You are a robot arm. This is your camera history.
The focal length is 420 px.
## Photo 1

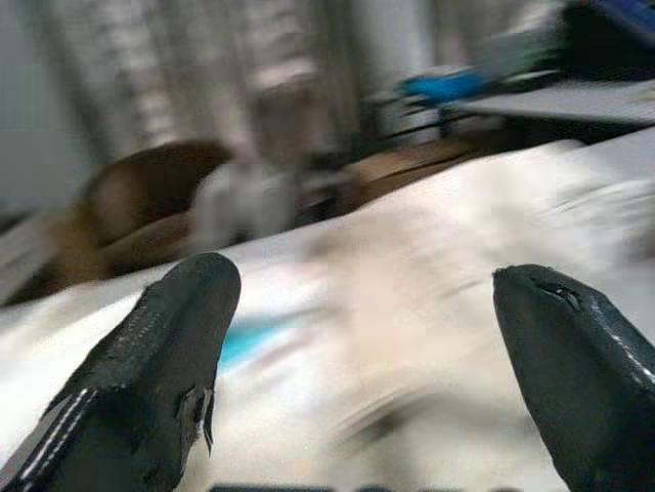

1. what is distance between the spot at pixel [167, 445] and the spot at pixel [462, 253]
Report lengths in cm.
24.8
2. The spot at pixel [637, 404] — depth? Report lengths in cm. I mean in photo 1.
6.0
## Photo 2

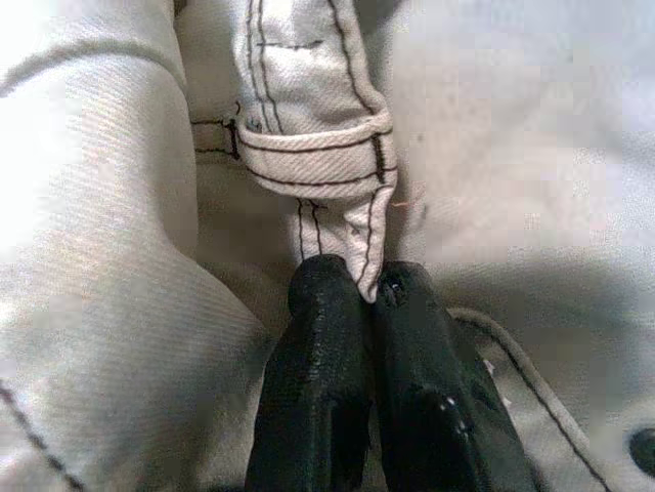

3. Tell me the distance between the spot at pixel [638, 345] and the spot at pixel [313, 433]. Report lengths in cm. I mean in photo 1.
13.7
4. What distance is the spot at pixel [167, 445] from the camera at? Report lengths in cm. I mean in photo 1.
6.8
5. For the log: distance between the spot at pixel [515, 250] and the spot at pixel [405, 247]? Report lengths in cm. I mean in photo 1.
7.4
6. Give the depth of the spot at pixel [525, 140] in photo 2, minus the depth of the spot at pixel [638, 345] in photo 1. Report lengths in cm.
2.7
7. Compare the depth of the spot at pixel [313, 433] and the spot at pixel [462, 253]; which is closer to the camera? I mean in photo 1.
spot at pixel [313, 433]
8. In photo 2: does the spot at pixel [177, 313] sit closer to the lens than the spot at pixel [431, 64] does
Yes.
